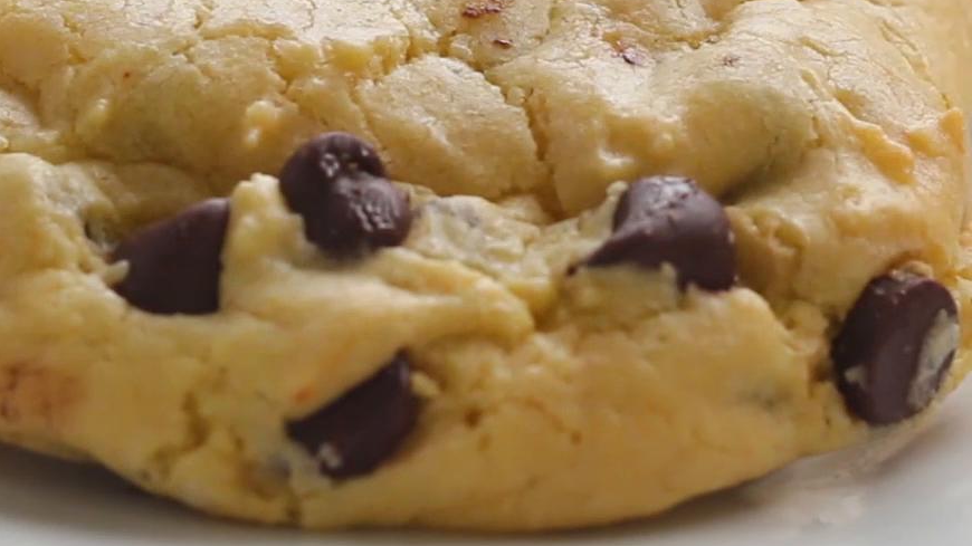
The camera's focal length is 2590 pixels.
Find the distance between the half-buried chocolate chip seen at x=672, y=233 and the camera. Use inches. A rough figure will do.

approx. 7 inches

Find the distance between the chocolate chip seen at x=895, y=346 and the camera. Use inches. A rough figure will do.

approx. 7 inches

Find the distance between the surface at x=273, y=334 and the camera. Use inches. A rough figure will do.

approx. 6 inches

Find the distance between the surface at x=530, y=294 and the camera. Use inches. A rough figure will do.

approx. 7 inches

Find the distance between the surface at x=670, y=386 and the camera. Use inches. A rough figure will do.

approx. 7 inches

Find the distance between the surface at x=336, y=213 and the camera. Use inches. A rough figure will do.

approx. 7 inches

